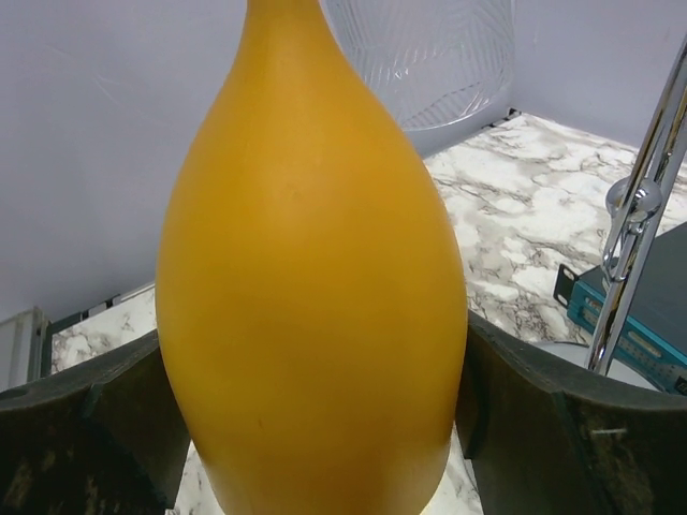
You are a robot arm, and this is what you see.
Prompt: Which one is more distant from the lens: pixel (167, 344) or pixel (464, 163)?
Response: pixel (464, 163)

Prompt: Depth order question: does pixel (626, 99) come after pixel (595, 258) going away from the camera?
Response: yes

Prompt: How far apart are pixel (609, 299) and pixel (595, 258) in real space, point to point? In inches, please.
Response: around 10.3in

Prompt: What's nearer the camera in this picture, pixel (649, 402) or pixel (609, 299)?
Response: pixel (649, 402)

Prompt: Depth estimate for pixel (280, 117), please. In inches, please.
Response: around 3.0in

